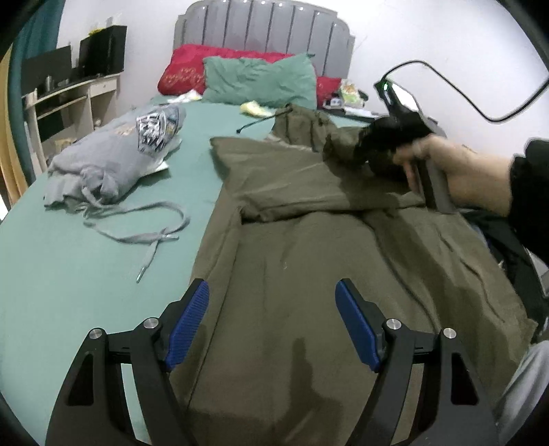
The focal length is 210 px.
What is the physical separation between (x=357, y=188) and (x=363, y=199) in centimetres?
2.6

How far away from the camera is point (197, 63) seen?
92.4cm

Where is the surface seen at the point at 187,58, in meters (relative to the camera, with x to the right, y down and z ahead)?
(-0.518, -1.012, 0.907)

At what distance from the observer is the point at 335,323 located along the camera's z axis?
17.3 centimetres

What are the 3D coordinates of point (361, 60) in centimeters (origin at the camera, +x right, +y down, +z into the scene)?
(76.6, -142.0, 129.4)

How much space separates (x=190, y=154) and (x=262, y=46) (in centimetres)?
138.5

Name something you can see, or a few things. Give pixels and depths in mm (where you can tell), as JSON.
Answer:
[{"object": "grey headboard", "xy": [261, 27]}, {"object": "olive hoodie", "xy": [291, 247], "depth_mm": 244}, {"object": "grey hoodie", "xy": [116, 150], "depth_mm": 262}, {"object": "red pillow", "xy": [187, 70], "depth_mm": 919}, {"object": "bed", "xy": [69, 274]}, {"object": "green pillow", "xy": [261, 80], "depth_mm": 877}]

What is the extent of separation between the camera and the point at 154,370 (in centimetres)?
4.7

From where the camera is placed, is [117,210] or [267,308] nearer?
[267,308]

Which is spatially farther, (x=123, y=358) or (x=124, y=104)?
(x=124, y=104)

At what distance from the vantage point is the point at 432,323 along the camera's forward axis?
0.566 ft

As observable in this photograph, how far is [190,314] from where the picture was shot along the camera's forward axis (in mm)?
82

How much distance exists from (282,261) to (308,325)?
75 millimetres

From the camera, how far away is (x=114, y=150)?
0.851ft

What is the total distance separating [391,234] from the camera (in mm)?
291

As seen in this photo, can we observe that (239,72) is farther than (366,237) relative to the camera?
Yes

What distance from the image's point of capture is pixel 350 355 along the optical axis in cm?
14.9

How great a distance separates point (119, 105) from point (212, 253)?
1913mm
